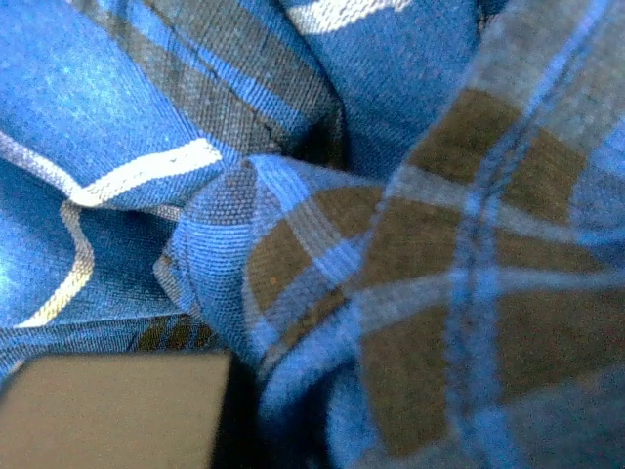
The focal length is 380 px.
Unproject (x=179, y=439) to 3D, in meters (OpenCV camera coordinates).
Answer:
(-0.013, 0.020, 0.037)

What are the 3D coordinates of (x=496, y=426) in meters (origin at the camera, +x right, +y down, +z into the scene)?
(0.015, 0.016, 0.031)

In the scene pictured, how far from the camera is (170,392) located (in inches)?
1.44

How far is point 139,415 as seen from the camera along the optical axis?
31 mm

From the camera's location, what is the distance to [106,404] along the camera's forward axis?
32 mm

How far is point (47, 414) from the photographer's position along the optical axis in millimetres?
31

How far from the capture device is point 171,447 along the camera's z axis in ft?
0.118

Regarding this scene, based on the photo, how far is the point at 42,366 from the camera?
34mm

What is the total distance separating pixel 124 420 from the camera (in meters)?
0.032

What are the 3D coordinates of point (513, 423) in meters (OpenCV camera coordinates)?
(0.016, 0.015, 0.031)

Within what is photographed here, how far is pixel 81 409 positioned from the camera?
1.24 inches

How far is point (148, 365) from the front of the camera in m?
0.035
